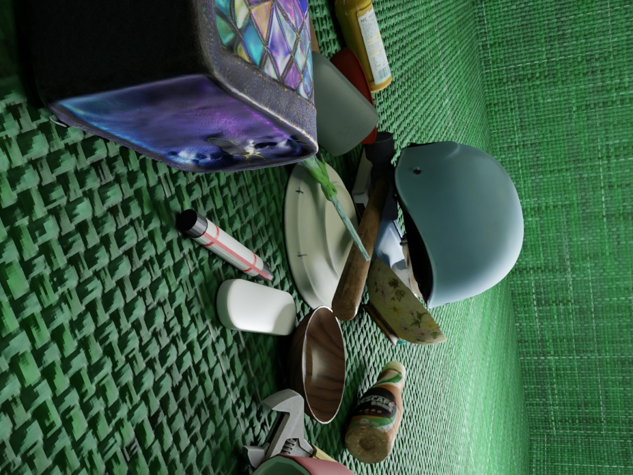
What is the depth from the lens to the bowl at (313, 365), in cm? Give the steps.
Edge pixels: (320, 306), (319, 422)
Real size across the view: about 12.2 cm
Size in pixels = sqrt((320 - 319)^2 + (422 - 306)^2) = 116 px
Focal length: about 630 px
Distance = focal length * real size / size in pixels = 630 * 12.2 / 116 = 66.3 cm
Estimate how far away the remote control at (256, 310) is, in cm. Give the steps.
Edge pixels: (216, 301), (296, 313)
Real size across the view: about 7.4 cm
Size in pixels = sqrt((296 - 216)^2 + (313 - 301)^2) = 81 px
Distance = focal length * real size / size in pixels = 630 * 7.4 / 81 = 57.6 cm
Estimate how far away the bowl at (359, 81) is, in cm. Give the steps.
Edge pixels: (340, 50), (374, 141)
Real size across the view: about 12.0 cm
Size in pixels = sqrt((374 - 340)^2 + (141 - 50)^2) = 97 px
Distance = focal length * real size / size in pixels = 630 * 12.0 / 97 = 77.9 cm
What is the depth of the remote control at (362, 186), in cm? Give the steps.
Edge pixels: (365, 150), (355, 208)
Real size across the view: about 8.6 cm
Size in pixels = sqrt((365 - 355)^2 + (208 - 150)^2) = 59 px
Distance = focal length * real size / size in pixels = 630 * 8.6 / 59 = 91.8 cm
